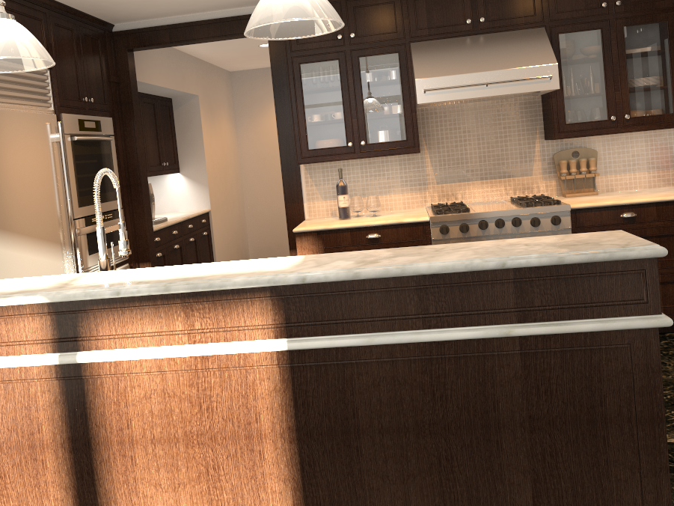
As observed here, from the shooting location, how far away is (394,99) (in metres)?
4.68

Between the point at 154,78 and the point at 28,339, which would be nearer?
the point at 28,339

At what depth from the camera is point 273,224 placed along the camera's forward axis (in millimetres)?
8826

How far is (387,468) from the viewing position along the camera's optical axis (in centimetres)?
193

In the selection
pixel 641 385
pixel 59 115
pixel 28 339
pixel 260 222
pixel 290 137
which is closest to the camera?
pixel 641 385

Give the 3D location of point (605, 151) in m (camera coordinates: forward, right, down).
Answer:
(4.89, 1.99, -0.75)

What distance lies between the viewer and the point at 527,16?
4496mm

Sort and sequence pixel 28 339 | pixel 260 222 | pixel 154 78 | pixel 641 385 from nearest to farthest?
1. pixel 641 385
2. pixel 28 339
3. pixel 154 78
4. pixel 260 222

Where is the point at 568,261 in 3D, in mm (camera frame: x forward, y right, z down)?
(1763, 606, 21)

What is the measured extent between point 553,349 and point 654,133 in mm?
3658

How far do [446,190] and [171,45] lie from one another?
8.09 ft

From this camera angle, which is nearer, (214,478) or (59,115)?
(214,478)

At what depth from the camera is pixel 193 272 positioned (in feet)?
6.65

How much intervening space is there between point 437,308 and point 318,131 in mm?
3134

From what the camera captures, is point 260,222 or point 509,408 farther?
point 260,222

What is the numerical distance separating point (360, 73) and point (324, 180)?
89 cm

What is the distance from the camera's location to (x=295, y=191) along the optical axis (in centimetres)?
515

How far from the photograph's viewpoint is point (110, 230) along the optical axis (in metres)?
2.44

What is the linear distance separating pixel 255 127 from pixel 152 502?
23.1ft

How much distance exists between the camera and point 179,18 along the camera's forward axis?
16.5 feet

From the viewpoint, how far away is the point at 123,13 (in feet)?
15.5

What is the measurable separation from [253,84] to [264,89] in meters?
0.15

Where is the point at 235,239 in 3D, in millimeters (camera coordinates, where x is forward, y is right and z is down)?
(8237, -1270, -175)
